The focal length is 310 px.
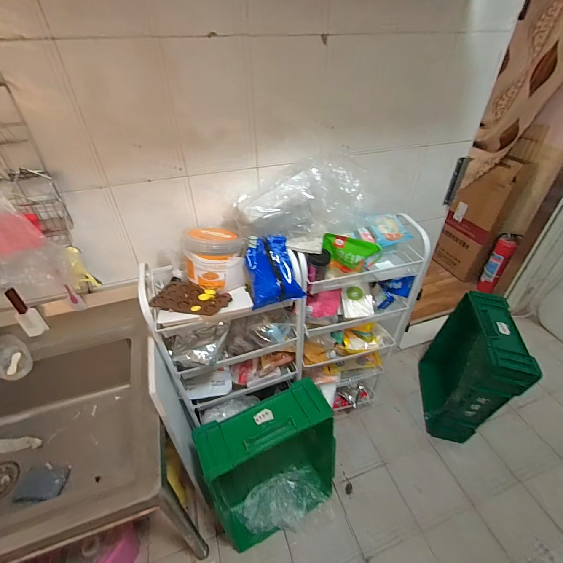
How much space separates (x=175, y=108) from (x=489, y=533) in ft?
5.712

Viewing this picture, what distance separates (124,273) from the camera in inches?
36.81

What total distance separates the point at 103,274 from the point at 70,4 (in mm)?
614

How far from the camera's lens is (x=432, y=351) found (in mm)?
1561

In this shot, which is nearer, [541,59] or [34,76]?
[34,76]

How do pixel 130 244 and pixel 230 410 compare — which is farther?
pixel 230 410

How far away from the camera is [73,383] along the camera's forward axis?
125.4 centimetres

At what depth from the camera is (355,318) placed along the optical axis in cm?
103.2

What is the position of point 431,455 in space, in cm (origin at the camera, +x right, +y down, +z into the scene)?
(65.0, 75.4, 132.3)

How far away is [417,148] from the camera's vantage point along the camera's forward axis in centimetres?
106.0

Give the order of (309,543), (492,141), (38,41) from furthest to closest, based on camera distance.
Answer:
(492,141)
(309,543)
(38,41)

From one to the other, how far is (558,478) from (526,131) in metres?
1.712

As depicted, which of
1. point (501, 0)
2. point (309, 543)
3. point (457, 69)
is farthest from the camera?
point (309, 543)

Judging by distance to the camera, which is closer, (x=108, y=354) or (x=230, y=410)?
(x=230, y=410)

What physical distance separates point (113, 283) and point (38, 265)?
0.208 m

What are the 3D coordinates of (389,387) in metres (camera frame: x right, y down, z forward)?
(0.541, 0.535, 1.533)

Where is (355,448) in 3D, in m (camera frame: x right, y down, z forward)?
(0.336, 0.756, 1.380)

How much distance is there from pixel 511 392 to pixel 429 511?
560 mm

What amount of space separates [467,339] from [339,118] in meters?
1.127

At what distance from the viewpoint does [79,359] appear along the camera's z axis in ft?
4.172

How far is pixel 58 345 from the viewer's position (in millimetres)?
934

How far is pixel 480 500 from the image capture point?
1.246 meters

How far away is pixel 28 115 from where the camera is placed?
650mm
